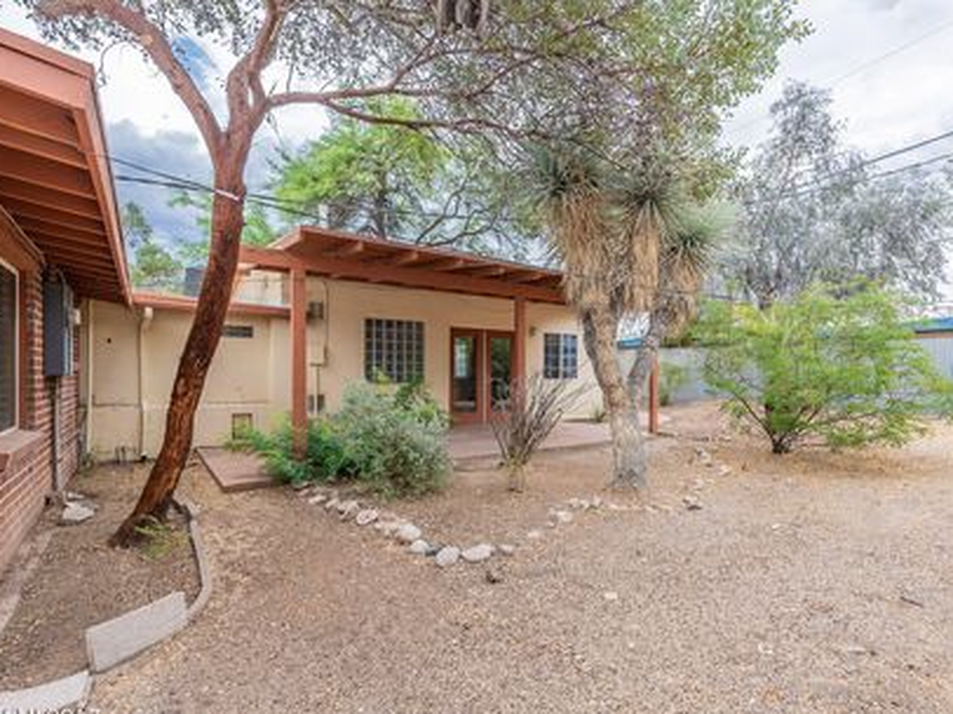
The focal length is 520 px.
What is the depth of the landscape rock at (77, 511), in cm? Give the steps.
Opposite edges: (60, 514), (94, 511)
Actual size ≈ 33.3 cm
Size in pixels = √((94 − 60)² + (514 − 511)²) = 34 px
Distance from the camera = focal length × actual size / size in pixels = 520 × 33.3 / 34 = 509.3 cm
